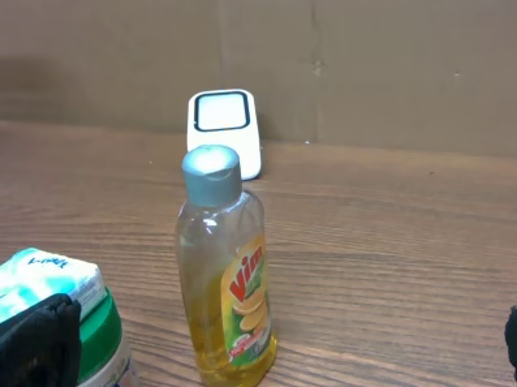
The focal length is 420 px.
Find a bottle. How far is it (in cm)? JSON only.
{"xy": [222, 249], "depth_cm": 23.3}
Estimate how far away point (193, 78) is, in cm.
66.9
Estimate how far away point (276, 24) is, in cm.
59.8
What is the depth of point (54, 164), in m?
0.61
